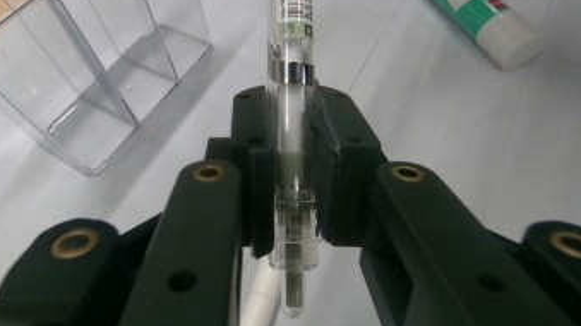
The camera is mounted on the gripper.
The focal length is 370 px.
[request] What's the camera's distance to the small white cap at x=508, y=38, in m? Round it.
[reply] Approx. 0.22 metres.
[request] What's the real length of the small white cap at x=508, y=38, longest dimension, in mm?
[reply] Approx. 33 millimetres.
